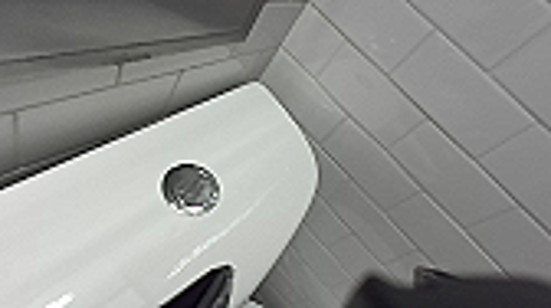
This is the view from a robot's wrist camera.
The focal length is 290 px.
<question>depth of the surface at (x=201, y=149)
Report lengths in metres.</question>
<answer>0.339 metres</answer>
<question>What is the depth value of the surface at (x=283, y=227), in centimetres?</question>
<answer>33.3 centimetres</answer>
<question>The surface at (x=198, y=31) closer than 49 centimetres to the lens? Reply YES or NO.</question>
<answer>YES</answer>
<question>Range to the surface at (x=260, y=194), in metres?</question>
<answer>0.342 metres</answer>
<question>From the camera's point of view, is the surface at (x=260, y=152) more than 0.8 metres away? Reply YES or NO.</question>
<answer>NO</answer>
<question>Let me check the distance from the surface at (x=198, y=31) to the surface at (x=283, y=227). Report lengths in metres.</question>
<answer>0.223 metres</answer>
